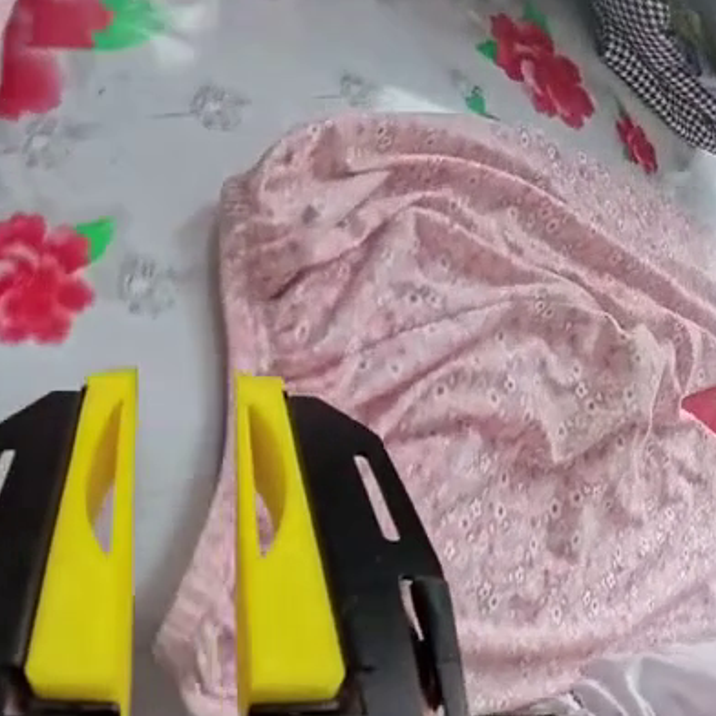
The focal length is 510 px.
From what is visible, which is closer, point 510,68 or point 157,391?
point 157,391

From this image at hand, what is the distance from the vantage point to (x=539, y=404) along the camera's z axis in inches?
15.54

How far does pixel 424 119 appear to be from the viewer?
1.287 ft

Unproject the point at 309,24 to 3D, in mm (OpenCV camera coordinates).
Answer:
(-23, -262, 360)

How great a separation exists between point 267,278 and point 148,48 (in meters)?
0.184

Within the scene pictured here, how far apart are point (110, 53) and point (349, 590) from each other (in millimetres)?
351

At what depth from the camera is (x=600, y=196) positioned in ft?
1.630

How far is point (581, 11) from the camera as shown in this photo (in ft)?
1.876

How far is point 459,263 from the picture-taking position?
1.250 feet

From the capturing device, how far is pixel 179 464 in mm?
263

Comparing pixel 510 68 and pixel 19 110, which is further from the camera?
pixel 510 68

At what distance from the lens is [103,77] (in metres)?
0.275

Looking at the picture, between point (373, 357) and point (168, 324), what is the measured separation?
132mm

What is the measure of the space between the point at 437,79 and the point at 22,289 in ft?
1.214

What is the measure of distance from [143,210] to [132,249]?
0.085ft

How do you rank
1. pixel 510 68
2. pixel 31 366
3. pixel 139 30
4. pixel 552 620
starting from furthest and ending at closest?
pixel 510 68, pixel 552 620, pixel 139 30, pixel 31 366

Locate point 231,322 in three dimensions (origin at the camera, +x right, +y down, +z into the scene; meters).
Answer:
(-0.073, -0.021, 0.291)

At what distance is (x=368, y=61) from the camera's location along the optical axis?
1.247 feet

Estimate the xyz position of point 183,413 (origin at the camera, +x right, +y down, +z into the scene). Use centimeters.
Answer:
(-9.5, 3.1, 26.9)

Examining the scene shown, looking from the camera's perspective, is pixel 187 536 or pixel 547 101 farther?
pixel 547 101

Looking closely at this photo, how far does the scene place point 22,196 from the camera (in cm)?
24.3

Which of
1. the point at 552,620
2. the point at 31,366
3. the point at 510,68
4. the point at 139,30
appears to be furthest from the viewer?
the point at 510,68

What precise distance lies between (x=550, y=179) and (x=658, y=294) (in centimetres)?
17.7
